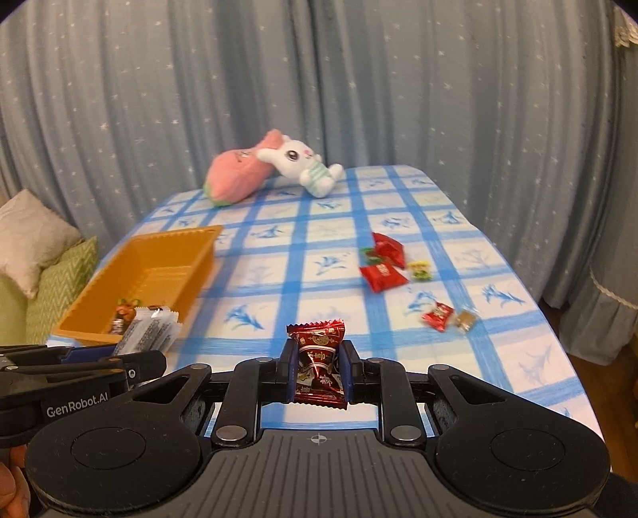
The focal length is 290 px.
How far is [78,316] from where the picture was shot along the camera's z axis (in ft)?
1.130

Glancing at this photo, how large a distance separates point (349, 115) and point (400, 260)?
21.96 inches

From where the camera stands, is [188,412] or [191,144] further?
[191,144]

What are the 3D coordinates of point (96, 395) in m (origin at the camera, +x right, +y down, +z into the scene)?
(-0.104, 0.057, 0.104)

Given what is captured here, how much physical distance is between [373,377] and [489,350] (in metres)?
0.267

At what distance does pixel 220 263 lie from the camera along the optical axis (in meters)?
0.506

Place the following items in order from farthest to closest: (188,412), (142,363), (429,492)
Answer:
(142,363), (188,412), (429,492)

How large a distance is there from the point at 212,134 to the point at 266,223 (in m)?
0.480

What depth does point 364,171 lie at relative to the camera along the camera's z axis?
0.821 metres

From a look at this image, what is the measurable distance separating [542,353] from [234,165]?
70.3 centimetres

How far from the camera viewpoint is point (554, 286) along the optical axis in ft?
3.726

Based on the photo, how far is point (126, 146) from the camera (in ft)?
2.728

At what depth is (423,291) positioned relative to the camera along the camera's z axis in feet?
1.272

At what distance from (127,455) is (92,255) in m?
1.184

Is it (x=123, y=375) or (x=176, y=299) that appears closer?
(x=123, y=375)

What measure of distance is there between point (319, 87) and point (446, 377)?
0.891 meters

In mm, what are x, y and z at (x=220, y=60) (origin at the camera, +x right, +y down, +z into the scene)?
(-296, -652, 696)

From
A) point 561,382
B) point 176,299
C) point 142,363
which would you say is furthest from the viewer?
point 176,299

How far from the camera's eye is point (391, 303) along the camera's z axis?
14.84 inches

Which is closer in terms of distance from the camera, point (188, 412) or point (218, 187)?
point (188, 412)

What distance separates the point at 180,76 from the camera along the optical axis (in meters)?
0.709

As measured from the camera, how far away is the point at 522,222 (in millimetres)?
986

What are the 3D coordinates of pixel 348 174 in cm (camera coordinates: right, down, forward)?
(8.7, -29.0, 81.8)
